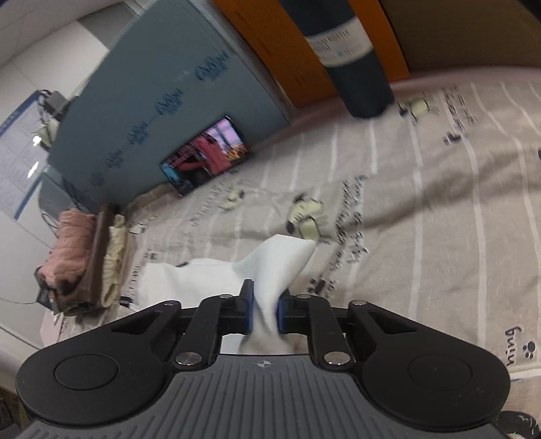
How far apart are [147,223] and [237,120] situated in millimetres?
254

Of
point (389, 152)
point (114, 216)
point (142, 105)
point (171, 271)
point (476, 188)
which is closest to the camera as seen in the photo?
point (476, 188)

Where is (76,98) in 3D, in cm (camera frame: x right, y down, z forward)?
(-31.6, -21.7, 30.4)

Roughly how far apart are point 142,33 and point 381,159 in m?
0.337

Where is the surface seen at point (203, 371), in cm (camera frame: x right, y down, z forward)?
(-1.4, 3.5, 5.3)

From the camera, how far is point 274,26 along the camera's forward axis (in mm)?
263

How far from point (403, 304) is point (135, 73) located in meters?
0.409

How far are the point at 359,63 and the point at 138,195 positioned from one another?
0.461m

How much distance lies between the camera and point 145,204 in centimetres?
47.6

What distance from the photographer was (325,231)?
0.607ft

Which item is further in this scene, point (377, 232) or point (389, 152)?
point (389, 152)

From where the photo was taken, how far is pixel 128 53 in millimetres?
258

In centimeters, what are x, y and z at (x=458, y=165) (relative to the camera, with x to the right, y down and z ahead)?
(13.4, -4.1, 13.1)

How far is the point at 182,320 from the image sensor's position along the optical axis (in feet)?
0.276

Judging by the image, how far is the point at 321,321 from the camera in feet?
0.248

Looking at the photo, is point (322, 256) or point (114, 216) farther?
point (114, 216)

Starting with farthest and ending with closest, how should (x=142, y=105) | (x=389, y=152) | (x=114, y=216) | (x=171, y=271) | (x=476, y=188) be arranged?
(x=114, y=216)
(x=142, y=105)
(x=171, y=271)
(x=389, y=152)
(x=476, y=188)

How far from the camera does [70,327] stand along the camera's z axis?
45.9 centimetres

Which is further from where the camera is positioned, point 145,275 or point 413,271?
point 145,275

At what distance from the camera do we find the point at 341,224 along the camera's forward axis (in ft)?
0.585

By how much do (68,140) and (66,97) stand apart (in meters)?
2.497

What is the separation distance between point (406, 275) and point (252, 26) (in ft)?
1.150

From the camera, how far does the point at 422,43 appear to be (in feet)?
0.689
